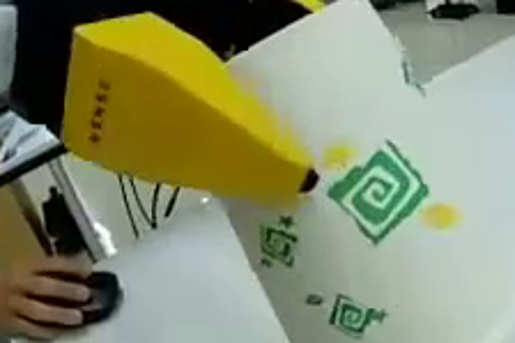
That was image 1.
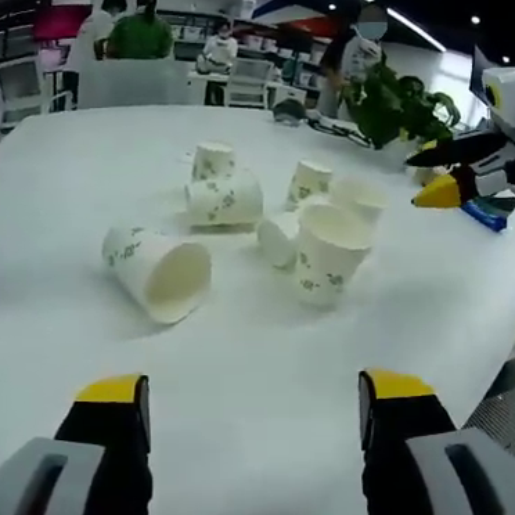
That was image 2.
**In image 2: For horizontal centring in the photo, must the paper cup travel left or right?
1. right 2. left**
1. right

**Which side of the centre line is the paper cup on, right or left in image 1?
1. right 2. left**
1. right

